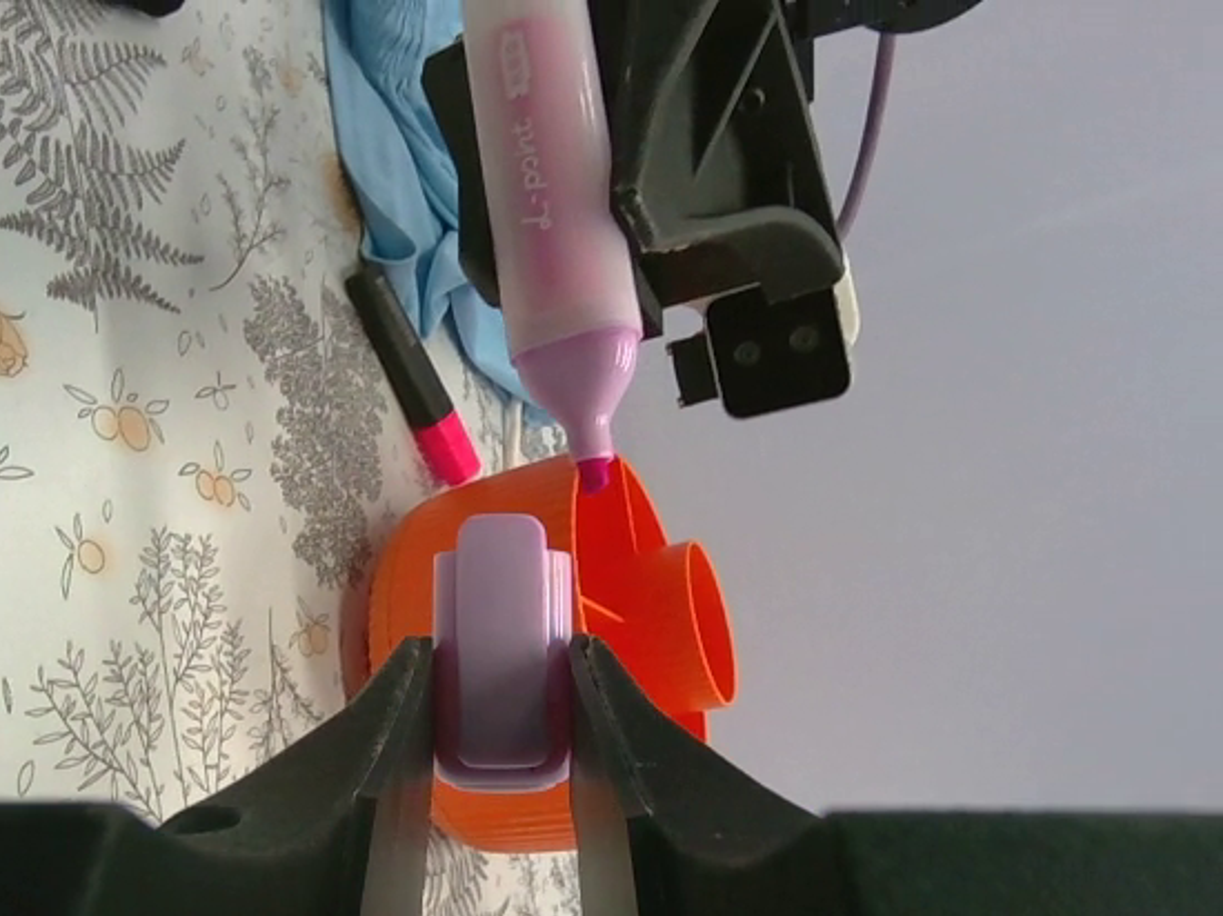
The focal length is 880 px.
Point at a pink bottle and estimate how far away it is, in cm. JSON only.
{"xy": [539, 105], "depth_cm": 14.9}
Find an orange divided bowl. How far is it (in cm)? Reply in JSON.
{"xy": [648, 590], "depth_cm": 30.4}
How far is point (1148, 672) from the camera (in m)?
0.574
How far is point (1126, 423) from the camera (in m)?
0.590
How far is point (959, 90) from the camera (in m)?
0.654
